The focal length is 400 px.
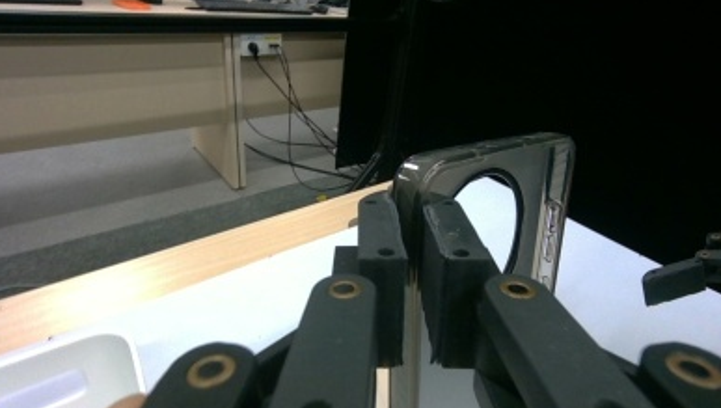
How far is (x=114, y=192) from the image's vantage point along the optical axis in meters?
1.77

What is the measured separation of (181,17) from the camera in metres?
1.00

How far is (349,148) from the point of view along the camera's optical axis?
5.511ft

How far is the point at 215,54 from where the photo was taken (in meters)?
1.51

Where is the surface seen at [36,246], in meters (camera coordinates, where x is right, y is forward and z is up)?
(-1.138, 1.436, -0.150)

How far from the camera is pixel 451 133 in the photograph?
1407 millimetres

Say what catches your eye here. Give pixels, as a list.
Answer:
- dark case (546, 189)

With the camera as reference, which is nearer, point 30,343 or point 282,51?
point 30,343

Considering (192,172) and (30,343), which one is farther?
(192,172)

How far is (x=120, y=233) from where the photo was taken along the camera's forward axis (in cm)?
152.8

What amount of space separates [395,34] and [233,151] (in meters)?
0.85

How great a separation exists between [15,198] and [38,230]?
0.30m

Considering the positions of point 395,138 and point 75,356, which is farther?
point 395,138

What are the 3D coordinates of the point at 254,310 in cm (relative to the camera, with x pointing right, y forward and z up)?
(-10.0, 38.3, -10.0)

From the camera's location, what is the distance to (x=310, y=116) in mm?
2120

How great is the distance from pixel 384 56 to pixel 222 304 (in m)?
1.25

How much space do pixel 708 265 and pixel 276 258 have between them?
37.7 cm

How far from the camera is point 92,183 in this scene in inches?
71.74
